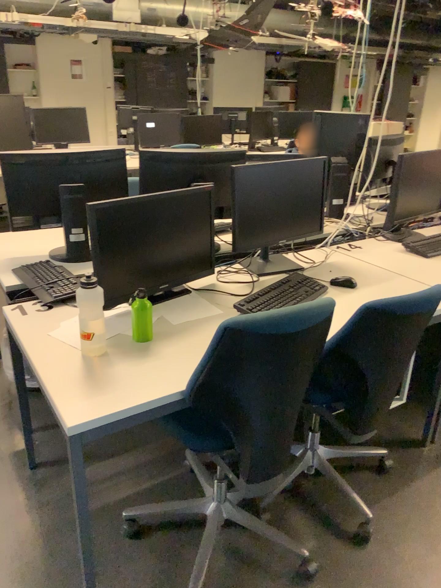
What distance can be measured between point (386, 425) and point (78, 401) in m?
1.64

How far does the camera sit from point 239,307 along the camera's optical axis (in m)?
1.61

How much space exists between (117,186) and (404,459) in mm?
1803

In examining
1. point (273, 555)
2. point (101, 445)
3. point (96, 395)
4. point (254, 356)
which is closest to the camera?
point (254, 356)

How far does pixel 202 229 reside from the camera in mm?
1986

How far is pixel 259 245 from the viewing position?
2156mm

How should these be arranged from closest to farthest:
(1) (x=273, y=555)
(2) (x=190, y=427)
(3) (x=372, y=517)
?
1. (2) (x=190, y=427)
2. (1) (x=273, y=555)
3. (3) (x=372, y=517)

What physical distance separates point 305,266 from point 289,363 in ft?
3.54

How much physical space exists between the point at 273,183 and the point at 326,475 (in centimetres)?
122

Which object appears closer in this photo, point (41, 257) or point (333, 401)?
point (333, 401)

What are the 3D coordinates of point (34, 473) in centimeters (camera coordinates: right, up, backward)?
(-76, -76, -200)

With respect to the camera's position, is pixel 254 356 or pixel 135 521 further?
pixel 135 521

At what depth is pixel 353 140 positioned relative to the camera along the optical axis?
9.36 ft

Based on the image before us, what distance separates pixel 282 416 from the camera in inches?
54.8

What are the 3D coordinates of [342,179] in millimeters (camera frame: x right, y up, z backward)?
(743, 656, -2953)

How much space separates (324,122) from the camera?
3041mm

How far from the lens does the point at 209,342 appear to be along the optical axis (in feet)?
3.93

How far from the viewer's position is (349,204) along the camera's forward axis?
250 cm

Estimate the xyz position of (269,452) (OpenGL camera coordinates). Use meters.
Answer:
(0.14, -0.46, -1.37)

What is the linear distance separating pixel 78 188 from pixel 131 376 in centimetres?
117

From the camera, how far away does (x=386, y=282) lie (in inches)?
81.9

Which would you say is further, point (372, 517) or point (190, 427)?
point (372, 517)

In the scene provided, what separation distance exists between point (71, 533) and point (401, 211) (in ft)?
7.98
